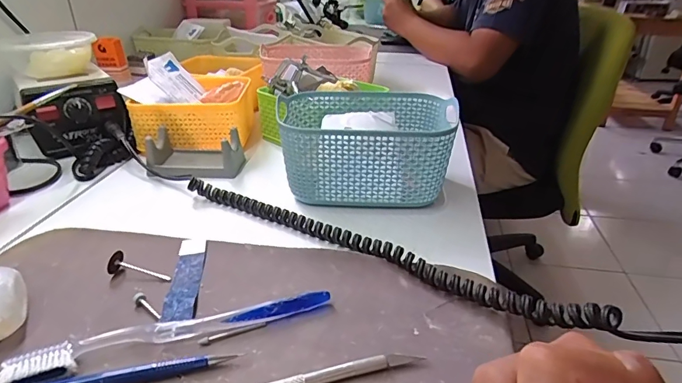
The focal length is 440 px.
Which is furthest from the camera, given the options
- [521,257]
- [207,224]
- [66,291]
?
[521,257]

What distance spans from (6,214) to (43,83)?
180mm

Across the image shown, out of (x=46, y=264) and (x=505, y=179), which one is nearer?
(x=46, y=264)

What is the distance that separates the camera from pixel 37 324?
0.28 meters

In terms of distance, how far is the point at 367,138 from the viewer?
0.38 metres

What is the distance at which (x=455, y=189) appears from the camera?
0.46 metres

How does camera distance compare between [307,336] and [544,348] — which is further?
[307,336]

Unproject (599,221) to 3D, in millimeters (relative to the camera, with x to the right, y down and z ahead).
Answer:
(1157, 133, 1941)

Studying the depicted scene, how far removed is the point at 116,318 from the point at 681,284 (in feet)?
6.14

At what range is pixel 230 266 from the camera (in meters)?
0.34

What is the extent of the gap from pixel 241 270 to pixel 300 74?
0.27 m

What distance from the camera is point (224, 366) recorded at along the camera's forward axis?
25.4 centimetres

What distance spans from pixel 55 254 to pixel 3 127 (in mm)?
159

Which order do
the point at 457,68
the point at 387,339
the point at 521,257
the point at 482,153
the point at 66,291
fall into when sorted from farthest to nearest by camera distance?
the point at 521,257
the point at 482,153
the point at 457,68
the point at 66,291
the point at 387,339

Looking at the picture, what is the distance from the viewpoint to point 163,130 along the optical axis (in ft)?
1.64

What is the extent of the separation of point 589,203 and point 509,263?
0.99 meters

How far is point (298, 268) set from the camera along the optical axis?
1.094 feet

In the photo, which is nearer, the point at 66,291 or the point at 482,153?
the point at 66,291

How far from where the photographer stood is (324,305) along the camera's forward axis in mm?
299

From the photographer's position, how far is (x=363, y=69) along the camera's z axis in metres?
0.64

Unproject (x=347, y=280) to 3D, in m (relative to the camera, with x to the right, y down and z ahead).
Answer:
(0.005, 0.066, 0.324)

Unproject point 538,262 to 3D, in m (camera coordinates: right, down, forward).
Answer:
(0.727, 0.262, 1.594)

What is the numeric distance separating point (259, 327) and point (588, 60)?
1.12m
